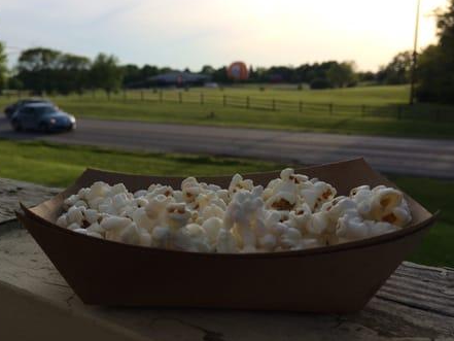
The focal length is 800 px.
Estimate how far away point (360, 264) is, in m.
0.295
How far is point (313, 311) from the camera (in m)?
0.325
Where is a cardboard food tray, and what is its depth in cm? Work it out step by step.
Location: (221, 270)
Opposite edges: (48, 254), (419, 242)
Size in pixels = √((419 - 48)² + (254 - 242)²) = 371 px
Real size ≈ 14.2 cm
Depth = focal length × real size / size in pixels = 800 × 14.2 / 371 = 30.6 cm
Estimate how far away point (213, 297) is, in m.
0.316
